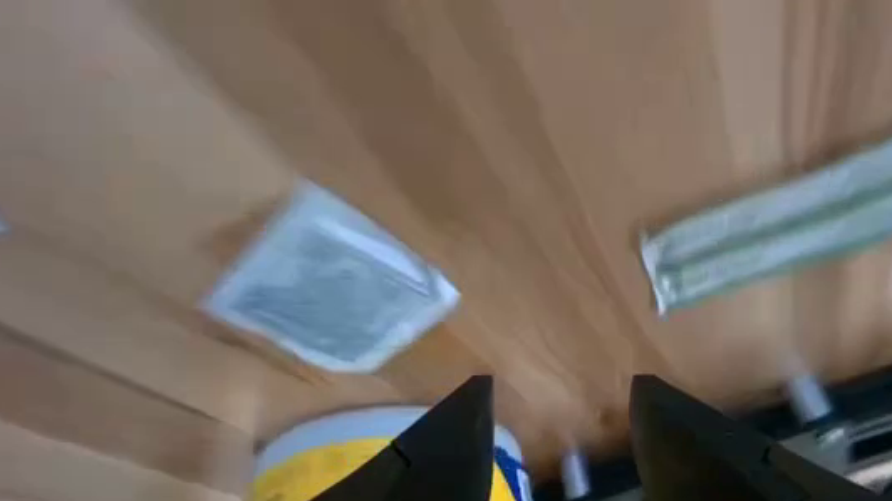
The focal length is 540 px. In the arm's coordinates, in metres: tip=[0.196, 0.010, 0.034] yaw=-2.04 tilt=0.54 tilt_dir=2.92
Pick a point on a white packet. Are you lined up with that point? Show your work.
White packet: pixel (334, 300)
Going straight down, the gripper lands at: (531, 216)
Error right in the image ≈ -0.057 m
Error up in the image ≈ -0.023 m
Image right, in the arm's axes = (cos(yaw), sin(yaw)) = (cos(-2.04), sin(-2.04)) = (-0.452, -0.892)
Image up, in the arm's axes = (-sin(yaw), cos(yaw)) = (0.892, -0.452)
Move = error right * image right + error up * image up = -0.057 * (-0.452, -0.892) + (-0.023) * (0.892, -0.452) = (0.005, 0.061) m
Target = tip + move = (0.196, 0.010) + (0.005, 0.061) = (0.201, 0.071) m
Distance to move = sqrt(0.005^2 + 0.061^2) = 0.061 m
Lined up (within 0.02 m)? 0.061 >= 0.02, so no
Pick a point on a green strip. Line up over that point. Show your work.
Green strip: pixel (822, 215)
Going straight down, the gripper lands at: (531, 216)
Error right in the image ≈ 0.089 m
Error up in the image ≈ -0.012 m
Image right, in the arm's axes = (cos(yaw), sin(yaw)) = (cos(-2.04), sin(-2.04)) = (-0.452, -0.892)
Image up, in the arm's axes = (-sin(yaw), cos(yaw)) = (0.892, -0.452)
Move = error right * image right + error up * image up = 0.089 * (-0.452, -0.892) + (-0.012) * (0.892, -0.452) = (-0.051, -0.074) m
Target = tip + move = (0.196, 0.010) + (-0.051, -0.074) = (0.145, -0.064) m
Distance to move = sqrt((-0.051)^2 + (-0.074)^2) = 0.090 m
Lined up before the move (within 0.02 m)? 0.090 >= 0.02, so no
